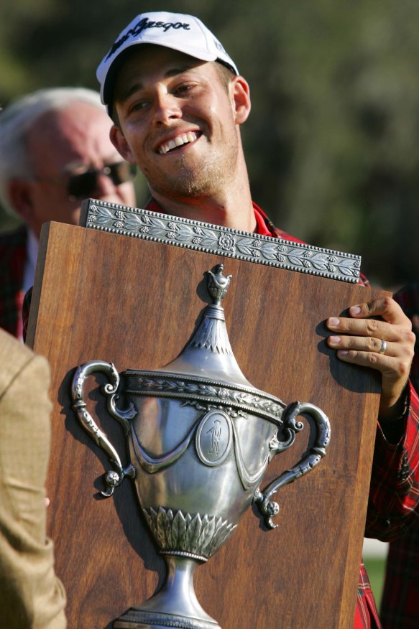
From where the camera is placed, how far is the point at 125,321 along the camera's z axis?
15.1ft

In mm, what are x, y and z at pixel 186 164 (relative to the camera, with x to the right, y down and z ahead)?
(-54, -349, 5434)

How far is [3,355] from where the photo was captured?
336 cm

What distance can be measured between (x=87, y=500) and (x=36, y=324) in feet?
1.16

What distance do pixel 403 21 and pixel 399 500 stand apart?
3495cm

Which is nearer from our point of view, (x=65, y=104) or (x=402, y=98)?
(x=65, y=104)

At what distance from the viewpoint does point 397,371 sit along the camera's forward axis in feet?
16.6

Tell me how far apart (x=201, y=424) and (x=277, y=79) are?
1306 inches

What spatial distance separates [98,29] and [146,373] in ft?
105

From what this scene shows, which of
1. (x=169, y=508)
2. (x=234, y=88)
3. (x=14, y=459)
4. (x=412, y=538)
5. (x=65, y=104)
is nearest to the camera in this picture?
(x=14, y=459)

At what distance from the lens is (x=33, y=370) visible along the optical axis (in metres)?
3.40

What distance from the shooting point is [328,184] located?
39.6m

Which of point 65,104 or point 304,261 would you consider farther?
point 65,104

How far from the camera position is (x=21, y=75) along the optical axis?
114 feet

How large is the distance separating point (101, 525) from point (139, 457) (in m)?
0.15

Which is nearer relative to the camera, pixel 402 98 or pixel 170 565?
pixel 170 565

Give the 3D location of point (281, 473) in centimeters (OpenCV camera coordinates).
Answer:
(15, 32, 476)

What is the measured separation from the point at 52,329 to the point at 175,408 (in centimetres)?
28

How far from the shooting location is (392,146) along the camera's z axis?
40031mm

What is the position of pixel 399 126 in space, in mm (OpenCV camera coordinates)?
(3206, -3176, 39281)

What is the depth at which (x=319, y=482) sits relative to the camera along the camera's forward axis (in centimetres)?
480

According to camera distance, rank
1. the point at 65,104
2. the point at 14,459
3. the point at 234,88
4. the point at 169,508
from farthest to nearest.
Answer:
the point at 65,104 > the point at 234,88 > the point at 169,508 > the point at 14,459

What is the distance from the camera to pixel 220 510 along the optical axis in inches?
179
